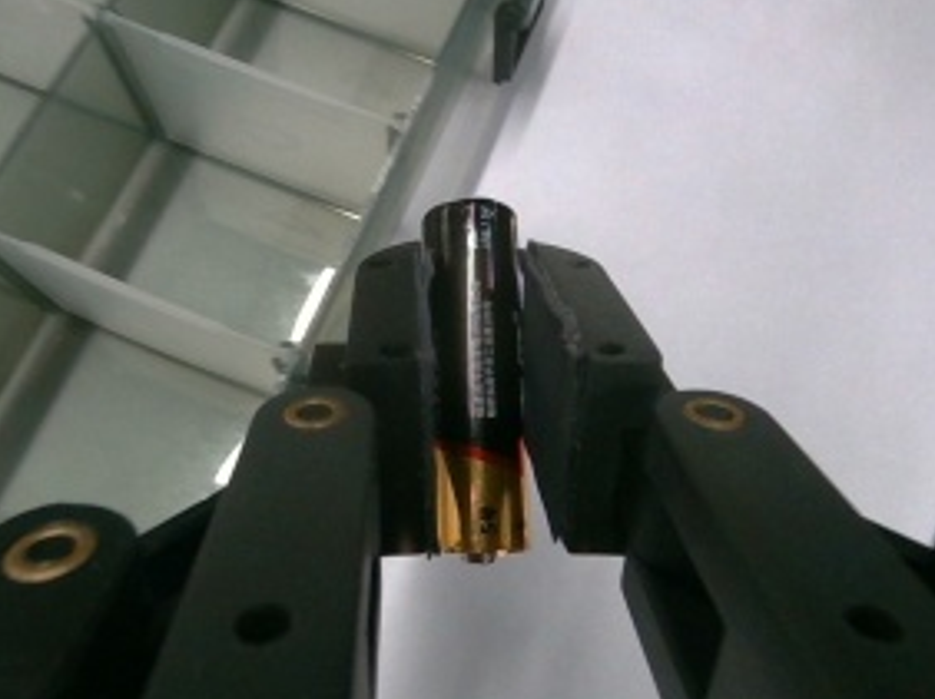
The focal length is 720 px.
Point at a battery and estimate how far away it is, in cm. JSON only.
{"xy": [469, 226], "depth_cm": 9.4}
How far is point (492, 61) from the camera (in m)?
0.185
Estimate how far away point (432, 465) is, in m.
0.084
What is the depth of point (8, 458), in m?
0.152
